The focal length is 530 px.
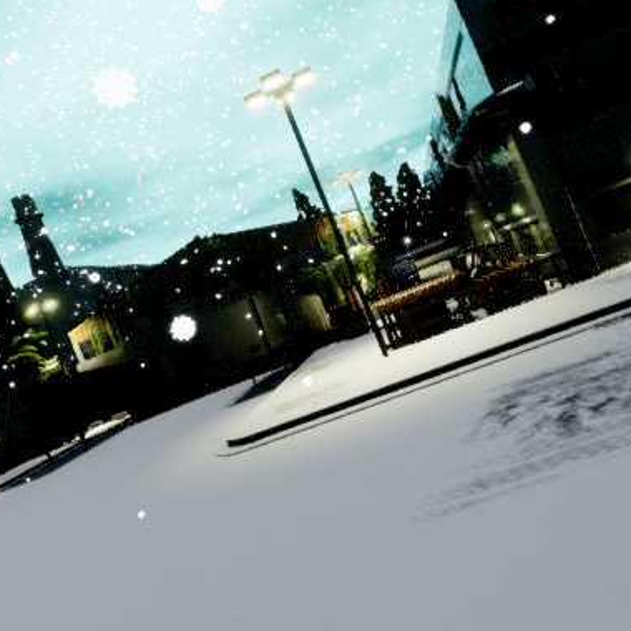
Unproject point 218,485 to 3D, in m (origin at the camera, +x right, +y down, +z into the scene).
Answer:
(-2.05, 3.57, 11.64)

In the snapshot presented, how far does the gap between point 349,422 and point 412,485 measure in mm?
4875

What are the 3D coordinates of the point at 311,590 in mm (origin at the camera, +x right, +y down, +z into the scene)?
(-35, 2957, 6009)

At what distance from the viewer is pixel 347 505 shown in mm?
7810

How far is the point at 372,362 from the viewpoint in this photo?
58.3 ft

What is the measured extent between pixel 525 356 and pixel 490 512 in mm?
6651

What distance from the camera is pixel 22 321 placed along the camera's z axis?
1562 inches

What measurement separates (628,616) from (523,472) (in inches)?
108

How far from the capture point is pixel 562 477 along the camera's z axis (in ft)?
20.2

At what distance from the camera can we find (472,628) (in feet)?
14.5

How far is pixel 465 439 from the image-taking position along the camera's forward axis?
8479mm

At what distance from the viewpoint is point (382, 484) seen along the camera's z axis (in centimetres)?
808

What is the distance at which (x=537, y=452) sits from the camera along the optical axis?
703 centimetres

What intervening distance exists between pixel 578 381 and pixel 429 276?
2505 centimetres

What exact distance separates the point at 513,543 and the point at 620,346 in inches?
244

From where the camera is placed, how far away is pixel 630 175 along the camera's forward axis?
57.7ft

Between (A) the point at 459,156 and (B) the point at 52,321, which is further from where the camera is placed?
(B) the point at 52,321

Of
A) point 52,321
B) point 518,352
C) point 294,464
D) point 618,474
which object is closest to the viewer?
point 618,474

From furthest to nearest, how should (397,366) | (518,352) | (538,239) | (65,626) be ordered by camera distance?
(538,239) → (397,366) → (518,352) → (65,626)

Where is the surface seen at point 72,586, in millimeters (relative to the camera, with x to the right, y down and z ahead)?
(-3986, 4424, 9168)

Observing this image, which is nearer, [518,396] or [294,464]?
[518,396]

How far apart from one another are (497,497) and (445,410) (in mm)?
4049

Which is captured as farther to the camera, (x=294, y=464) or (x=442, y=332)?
(x=442, y=332)
